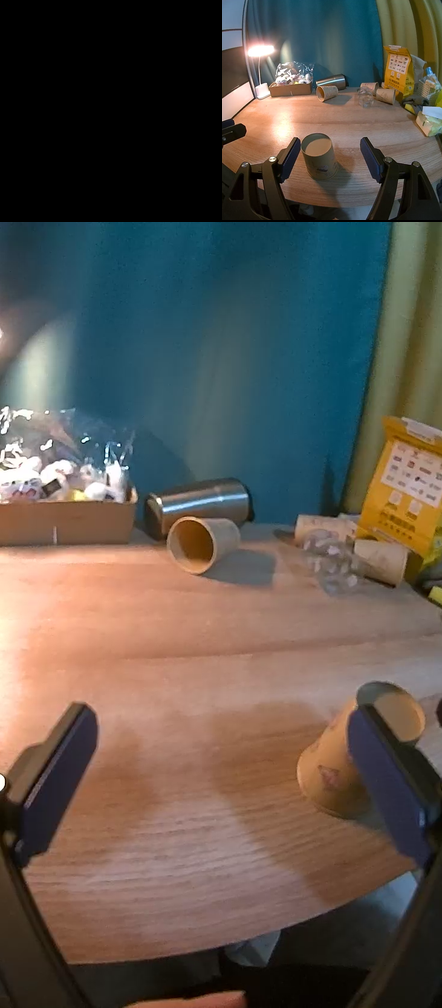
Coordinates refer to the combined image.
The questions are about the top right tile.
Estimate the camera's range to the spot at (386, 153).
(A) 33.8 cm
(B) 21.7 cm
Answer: (B)
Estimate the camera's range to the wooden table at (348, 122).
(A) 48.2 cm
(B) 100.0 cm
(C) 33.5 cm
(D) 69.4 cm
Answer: (C)
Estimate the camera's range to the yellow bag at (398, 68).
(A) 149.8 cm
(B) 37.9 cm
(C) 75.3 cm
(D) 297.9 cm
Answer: (B)
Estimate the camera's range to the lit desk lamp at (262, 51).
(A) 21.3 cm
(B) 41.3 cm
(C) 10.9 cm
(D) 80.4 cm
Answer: (B)
